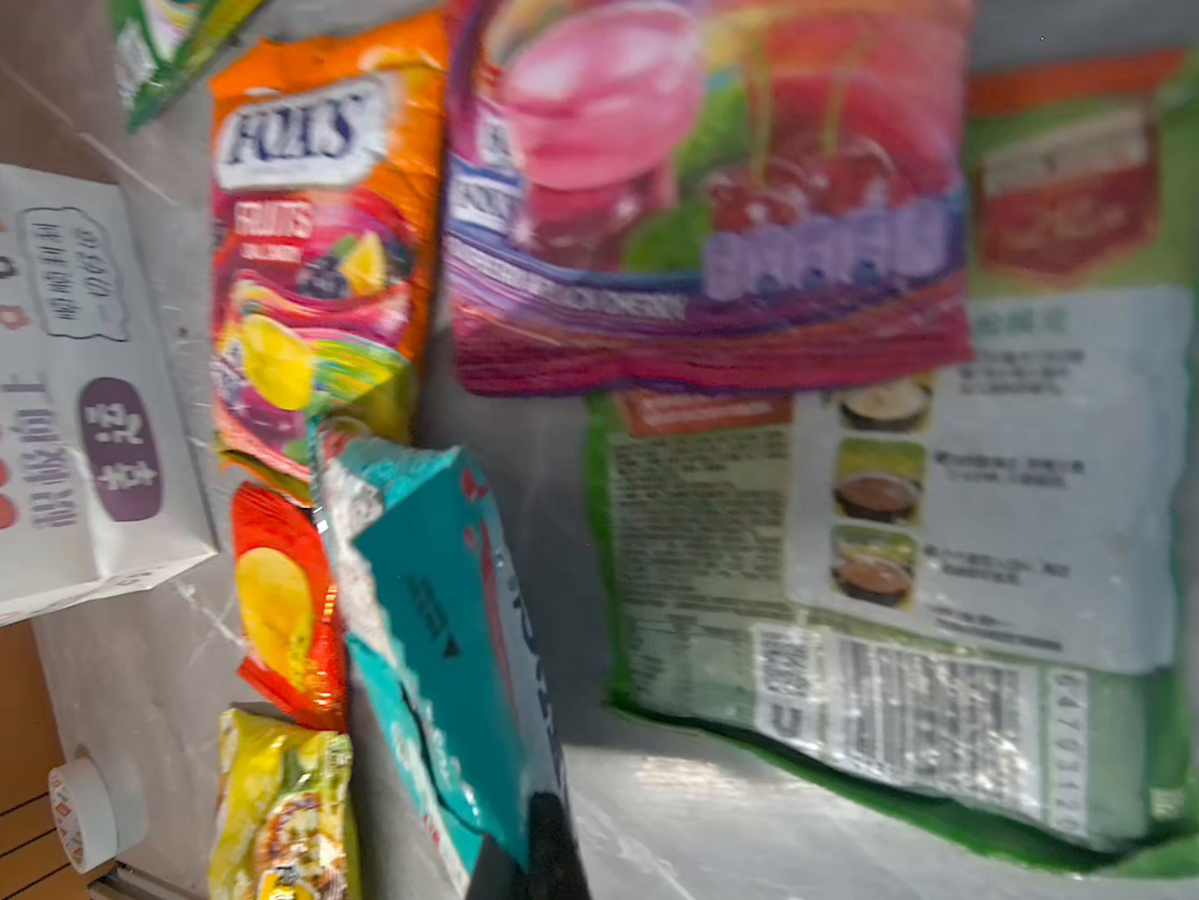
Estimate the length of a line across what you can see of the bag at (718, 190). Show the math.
Actual span ≈ 11.9 cm
Opposite edges: (448, 190), (962, 190)
Apparent span = 962 - 448 = 514 px
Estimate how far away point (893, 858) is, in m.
0.141
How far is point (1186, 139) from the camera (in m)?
0.092
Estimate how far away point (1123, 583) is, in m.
0.101
